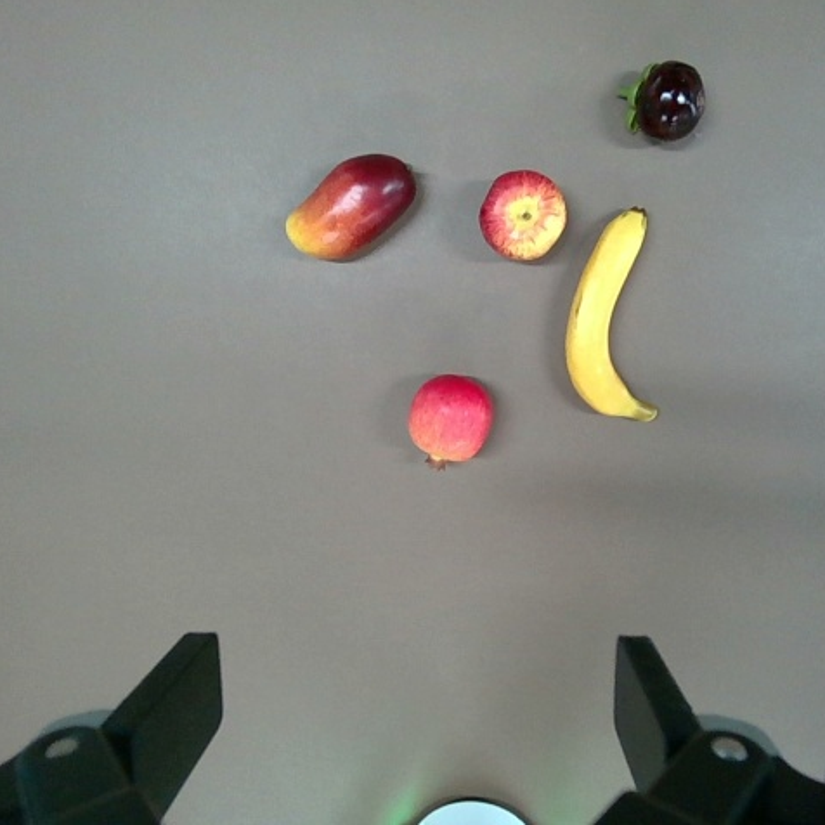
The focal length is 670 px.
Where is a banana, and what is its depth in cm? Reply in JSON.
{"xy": [595, 375], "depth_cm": 60.0}
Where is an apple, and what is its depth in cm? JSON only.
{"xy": [520, 219], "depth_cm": 55.3}
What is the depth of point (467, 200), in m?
0.61
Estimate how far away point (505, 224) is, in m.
0.56
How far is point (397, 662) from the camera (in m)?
0.71
